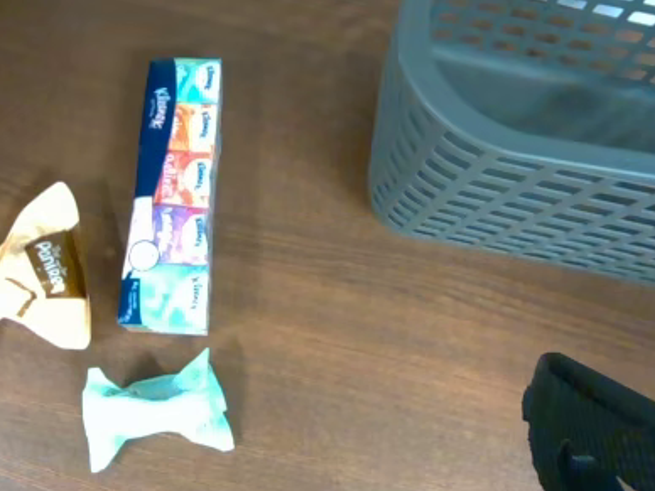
- Still short of the snack bag at (24, 287) after the jaws advance 20 centimetres straight ahead? (Y/N)
- Y.
- Does the end effector have to travel left to line up with the snack bag at (24, 287)? (Y/N)
- Y.
